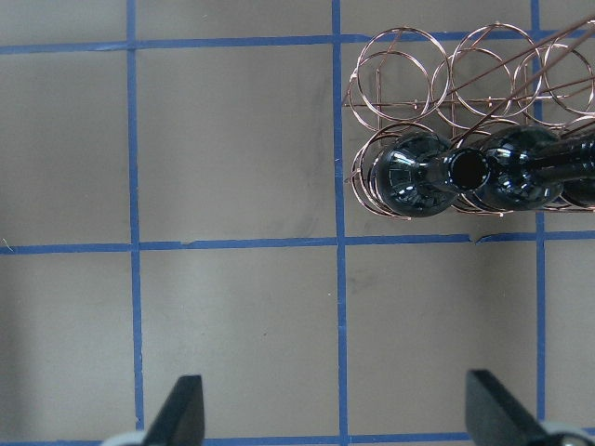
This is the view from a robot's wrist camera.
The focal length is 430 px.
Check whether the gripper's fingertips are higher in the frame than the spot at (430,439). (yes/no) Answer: Yes.
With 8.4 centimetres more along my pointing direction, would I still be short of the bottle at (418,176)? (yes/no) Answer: Yes
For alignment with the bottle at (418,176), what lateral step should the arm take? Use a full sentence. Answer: The left/right gap between the gripper fingers and the bottle at (418,176) measures 7.5 centimetres to the right.
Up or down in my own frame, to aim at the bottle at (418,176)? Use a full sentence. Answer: For the fingers to point right at the bottle at (418,176), the wrist-cam view says move up.
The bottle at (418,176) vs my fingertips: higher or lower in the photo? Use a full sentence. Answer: In the photo, the bottle at (418,176) appears higher than the fingertips.
